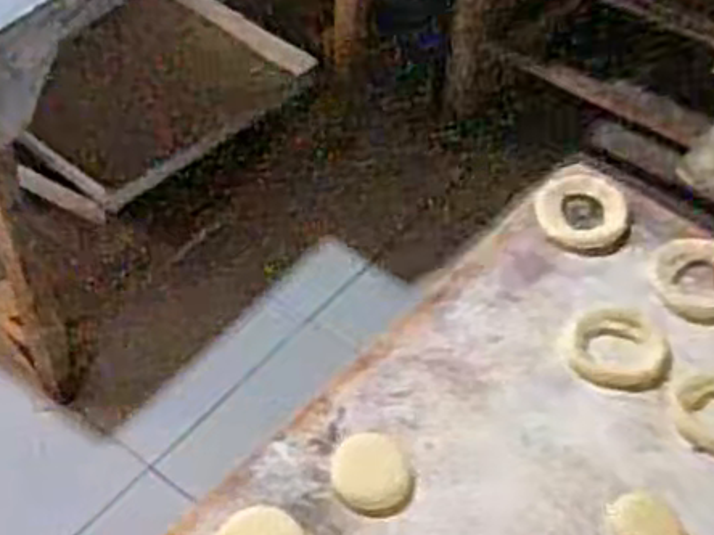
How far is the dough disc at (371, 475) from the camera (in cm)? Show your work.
Opposite edges: (328, 475), (414, 475)
Real span: about 5.0 cm
Apparent span = 414 - 328 = 86 px
Focal length: about 1080 px
Distance = focal length * real span / apparent span = 1080 * 5.0 / 86 = 62.8 cm
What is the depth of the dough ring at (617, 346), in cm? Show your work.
Opposite edges: (564, 350), (671, 351)
Real span: about 6.8 cm
Apparent span = sqrt((671 - 564)^2 + (351 - 350)^2) = 107 px
Distance = focal length * real span / apparent span = 1080 * 6.8 / 107 = 68.6 cm
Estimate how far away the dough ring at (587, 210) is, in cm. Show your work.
Opposite edges: (532, 209), (630, 209)
Real span: about 6.9 cm
Apparent span = 630 - 532 = 98 px
Distance = focal length * real span / apparent span = 1080 * 6.9 / 98 = 76.0 cm
